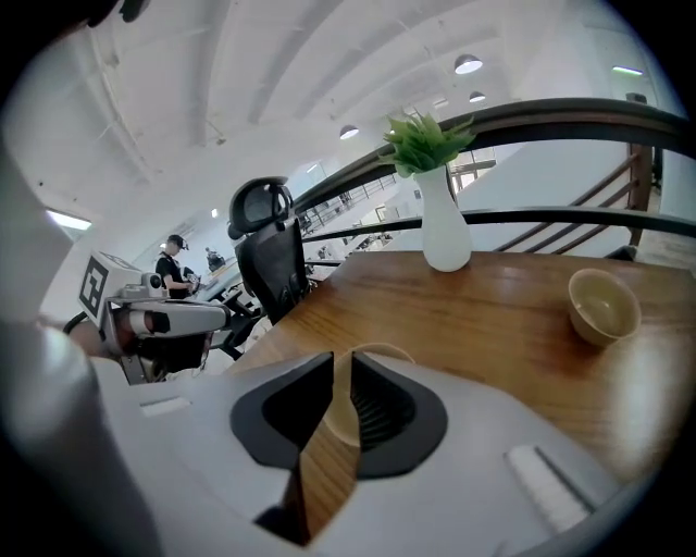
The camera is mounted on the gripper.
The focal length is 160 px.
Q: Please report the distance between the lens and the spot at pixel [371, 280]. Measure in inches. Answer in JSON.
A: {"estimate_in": 17}
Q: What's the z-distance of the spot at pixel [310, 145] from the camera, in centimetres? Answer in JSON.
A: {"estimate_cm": 431}
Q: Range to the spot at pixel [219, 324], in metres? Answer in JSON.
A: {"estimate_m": 0.14}
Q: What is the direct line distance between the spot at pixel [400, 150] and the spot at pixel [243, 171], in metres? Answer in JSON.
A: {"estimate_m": 4.86}
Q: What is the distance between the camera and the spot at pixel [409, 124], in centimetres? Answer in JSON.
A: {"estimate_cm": 20}
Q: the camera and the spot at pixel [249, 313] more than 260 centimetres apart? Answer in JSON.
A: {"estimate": false}
